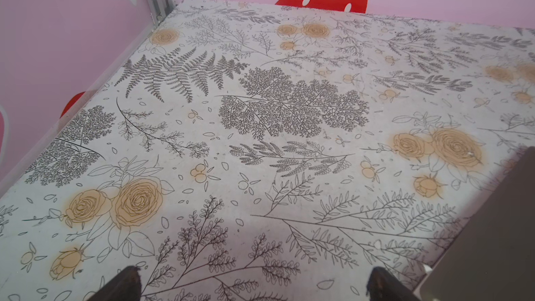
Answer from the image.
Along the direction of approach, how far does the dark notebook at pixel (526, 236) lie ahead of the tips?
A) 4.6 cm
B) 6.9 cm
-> A) 4.6 cm
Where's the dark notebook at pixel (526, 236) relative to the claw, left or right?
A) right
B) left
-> A) right
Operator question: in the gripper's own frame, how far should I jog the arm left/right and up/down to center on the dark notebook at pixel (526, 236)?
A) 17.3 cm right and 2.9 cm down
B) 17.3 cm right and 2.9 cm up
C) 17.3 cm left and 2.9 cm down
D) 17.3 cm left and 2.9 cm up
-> A) 17.3 cm right and 2.9 cm down
